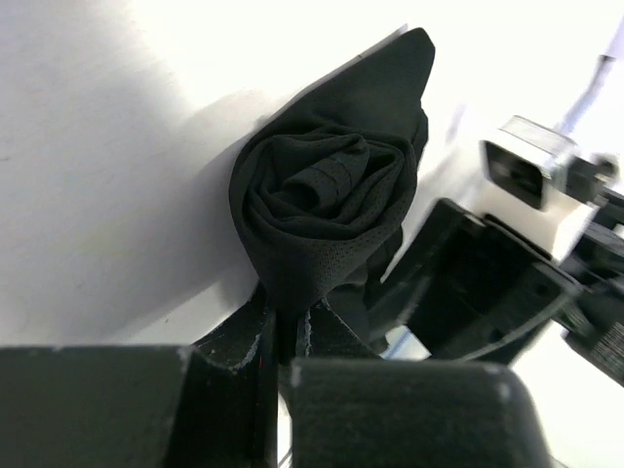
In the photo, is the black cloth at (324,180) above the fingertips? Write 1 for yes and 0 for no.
1
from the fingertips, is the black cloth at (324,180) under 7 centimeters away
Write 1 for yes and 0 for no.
1
